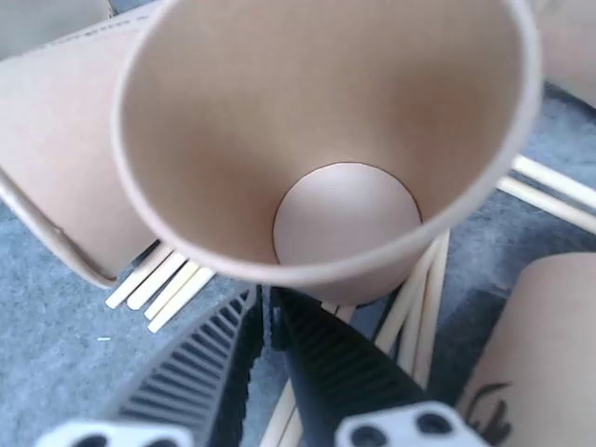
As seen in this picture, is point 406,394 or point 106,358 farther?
point 106,358

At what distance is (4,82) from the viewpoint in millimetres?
102

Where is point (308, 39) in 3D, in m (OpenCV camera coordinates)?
(0.003, -0.043, 0.099)

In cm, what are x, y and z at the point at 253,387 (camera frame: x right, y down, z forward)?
(-1.5, 5.5, 14.3)

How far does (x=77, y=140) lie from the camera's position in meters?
0.10

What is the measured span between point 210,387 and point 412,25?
0.08m

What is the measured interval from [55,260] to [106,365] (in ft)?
0.15

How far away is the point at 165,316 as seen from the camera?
0.15m

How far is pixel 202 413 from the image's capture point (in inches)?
3.04

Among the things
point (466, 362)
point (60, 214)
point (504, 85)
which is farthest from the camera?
point (466, 362)

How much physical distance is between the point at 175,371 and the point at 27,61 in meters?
0.09

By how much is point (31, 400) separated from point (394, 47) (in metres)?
0.16

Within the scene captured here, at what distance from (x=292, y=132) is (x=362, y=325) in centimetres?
6.9

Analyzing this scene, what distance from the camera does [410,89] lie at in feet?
0.34

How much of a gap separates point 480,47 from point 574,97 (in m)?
0.12

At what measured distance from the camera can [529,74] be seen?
0.06 metres

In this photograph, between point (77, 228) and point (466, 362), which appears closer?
point (77, 228)

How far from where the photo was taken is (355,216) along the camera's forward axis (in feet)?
0.47

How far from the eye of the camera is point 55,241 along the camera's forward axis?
0.330 ft

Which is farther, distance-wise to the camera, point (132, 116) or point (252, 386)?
point (252, 386)

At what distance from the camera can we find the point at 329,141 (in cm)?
13.5

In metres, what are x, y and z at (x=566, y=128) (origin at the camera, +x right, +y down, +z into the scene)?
(0.104, -0.037, 0.162)

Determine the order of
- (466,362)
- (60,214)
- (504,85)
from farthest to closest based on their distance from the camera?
(466,362) → (60,214) → (504,85)
